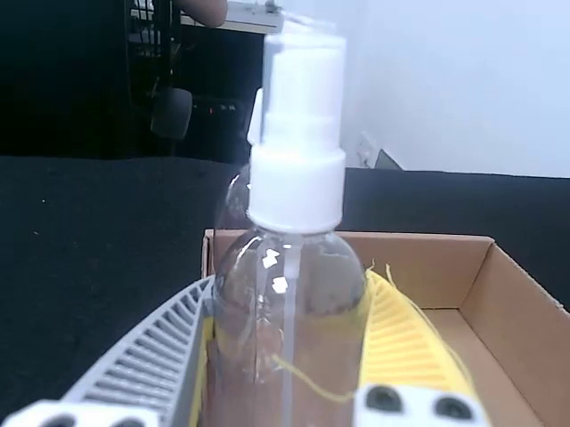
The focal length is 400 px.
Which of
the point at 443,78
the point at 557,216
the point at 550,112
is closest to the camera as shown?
the point at 557,216

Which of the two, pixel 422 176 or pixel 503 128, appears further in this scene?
pixel 503 128

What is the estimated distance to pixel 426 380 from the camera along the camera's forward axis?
3.33 inches

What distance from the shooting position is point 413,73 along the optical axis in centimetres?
112.5

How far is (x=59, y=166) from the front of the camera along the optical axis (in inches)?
13.58

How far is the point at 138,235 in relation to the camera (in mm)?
277

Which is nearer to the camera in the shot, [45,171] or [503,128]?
[45,171]

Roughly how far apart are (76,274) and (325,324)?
7.31 inches

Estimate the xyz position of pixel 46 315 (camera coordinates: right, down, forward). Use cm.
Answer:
(-11.6, 5.5, 20.7)

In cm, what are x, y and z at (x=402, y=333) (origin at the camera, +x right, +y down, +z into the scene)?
(3.1, 3.0, 9.7)

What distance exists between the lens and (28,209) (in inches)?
11.28

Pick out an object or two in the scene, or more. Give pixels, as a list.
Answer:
- clear bottle (285,311)

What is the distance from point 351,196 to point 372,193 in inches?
0.94

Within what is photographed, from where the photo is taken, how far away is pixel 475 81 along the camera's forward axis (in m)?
0.90

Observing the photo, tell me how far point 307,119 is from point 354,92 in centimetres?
146.2

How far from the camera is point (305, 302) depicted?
99mm

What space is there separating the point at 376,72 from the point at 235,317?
1344 millimetres

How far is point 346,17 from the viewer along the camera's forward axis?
1372 millimetres
